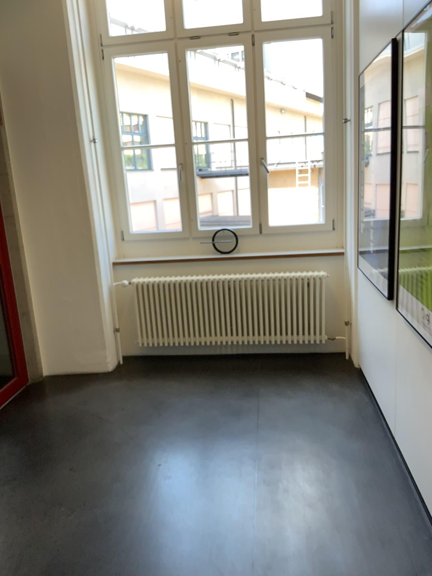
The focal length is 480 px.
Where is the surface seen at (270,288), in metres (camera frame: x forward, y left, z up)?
(3.97, -0.45, -0.05)

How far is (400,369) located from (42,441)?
7.05ft

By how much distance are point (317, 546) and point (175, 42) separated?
11.9 feet

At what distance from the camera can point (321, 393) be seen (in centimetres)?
340

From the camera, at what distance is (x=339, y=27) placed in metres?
3.54

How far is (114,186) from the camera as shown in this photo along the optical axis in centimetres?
416

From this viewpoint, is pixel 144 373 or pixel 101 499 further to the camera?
pixel 144 373

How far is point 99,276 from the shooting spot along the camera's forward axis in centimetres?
388

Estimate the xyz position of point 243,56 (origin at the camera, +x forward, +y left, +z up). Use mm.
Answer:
(3885, -226, 1821)

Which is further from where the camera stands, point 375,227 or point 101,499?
point 375,227

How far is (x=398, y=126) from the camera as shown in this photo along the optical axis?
84.9 inches

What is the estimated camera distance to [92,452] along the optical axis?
282cm

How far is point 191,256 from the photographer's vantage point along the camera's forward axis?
415 centimetres

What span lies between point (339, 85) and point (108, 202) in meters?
2.11

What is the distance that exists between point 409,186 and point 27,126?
2.79 metres

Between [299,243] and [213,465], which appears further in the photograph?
[299,243]

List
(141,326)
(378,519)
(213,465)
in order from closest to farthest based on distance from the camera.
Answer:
(378,519)
(213,465)
(141,326)

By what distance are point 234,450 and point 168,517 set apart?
630mm

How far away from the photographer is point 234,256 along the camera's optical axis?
13.5 feet

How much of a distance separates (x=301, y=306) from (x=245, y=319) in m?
0.48

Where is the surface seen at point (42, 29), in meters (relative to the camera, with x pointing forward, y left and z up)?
(3.46, 1.24, 1.82)

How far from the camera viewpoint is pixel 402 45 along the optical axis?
197cm

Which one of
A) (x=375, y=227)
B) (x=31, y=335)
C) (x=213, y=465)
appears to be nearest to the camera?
(x=213, y=465)
